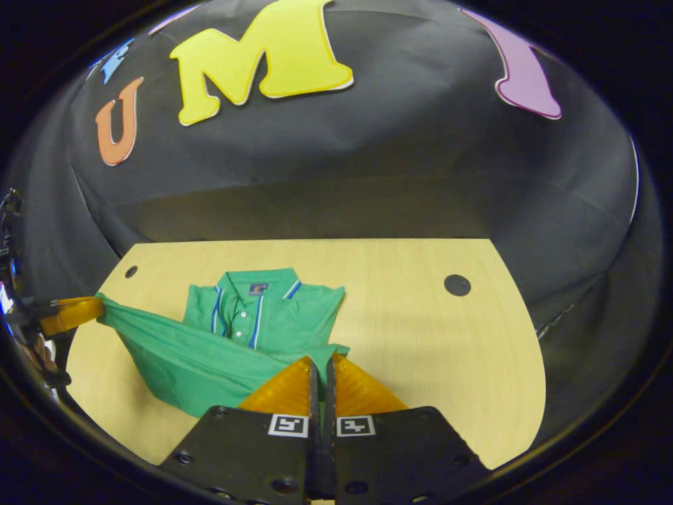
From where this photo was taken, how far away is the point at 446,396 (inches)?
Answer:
Somewhere near 8.7 inches.
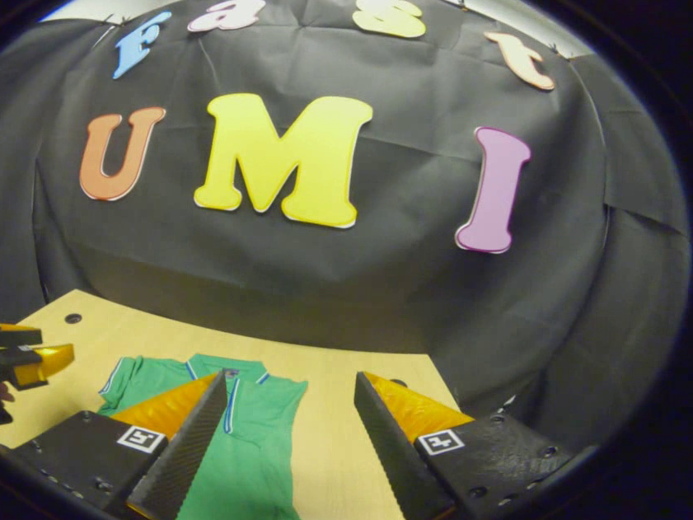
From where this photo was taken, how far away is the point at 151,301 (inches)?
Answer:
Somewhere near 21.4 inches.
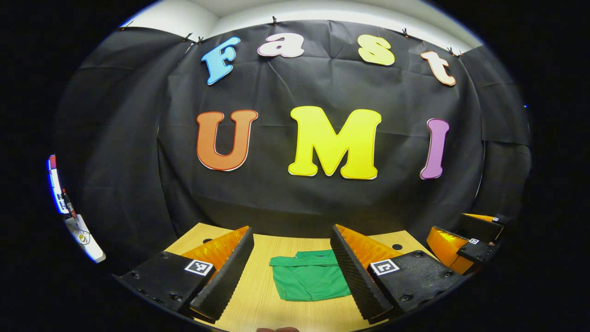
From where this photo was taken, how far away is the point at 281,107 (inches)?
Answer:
Somewhere near 17.5 inches.
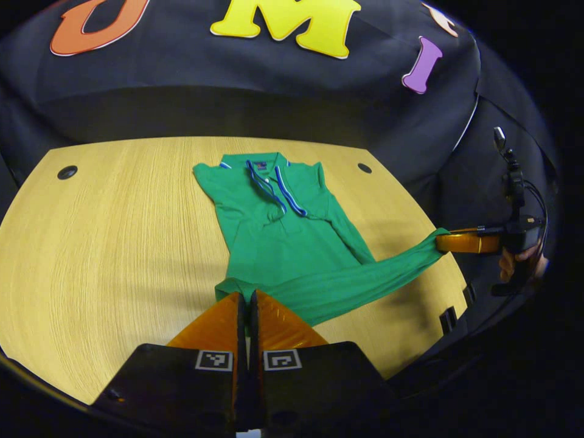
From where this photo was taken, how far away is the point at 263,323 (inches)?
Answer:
Somewhere near 3.4 inches.
